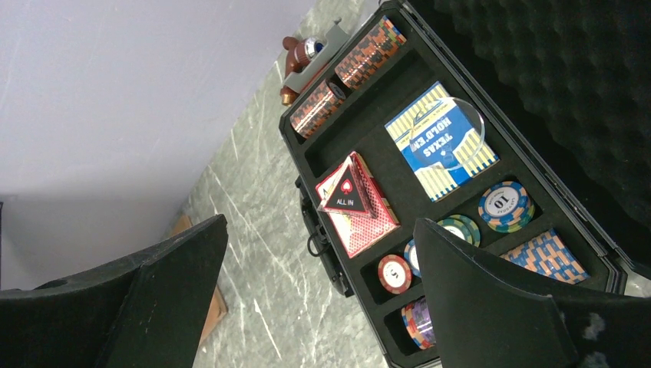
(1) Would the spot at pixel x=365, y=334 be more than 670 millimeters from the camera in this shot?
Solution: No
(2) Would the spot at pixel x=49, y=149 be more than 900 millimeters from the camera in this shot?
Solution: No
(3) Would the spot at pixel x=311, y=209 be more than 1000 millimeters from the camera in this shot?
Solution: No
